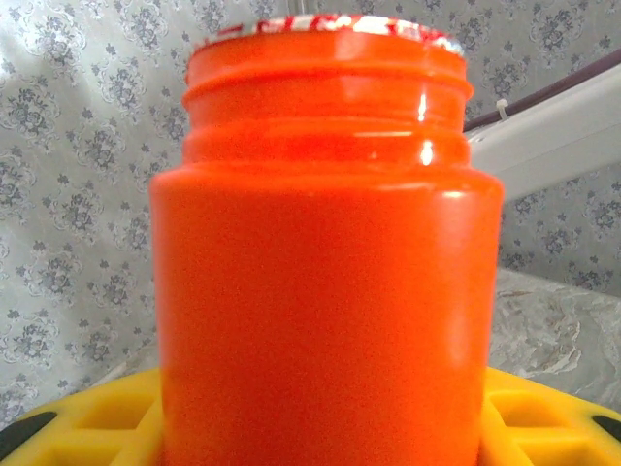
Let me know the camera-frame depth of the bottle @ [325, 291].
4.7 cm
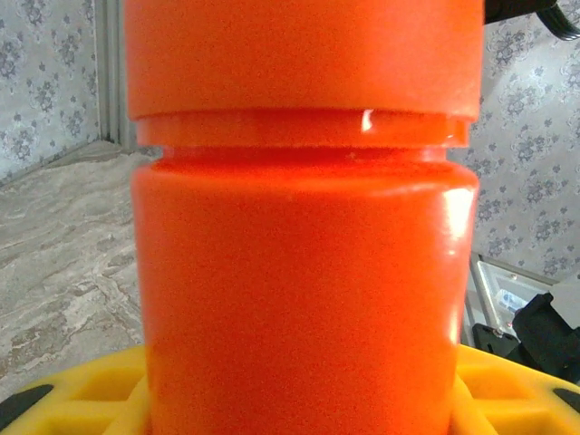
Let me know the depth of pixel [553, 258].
68.4 cm
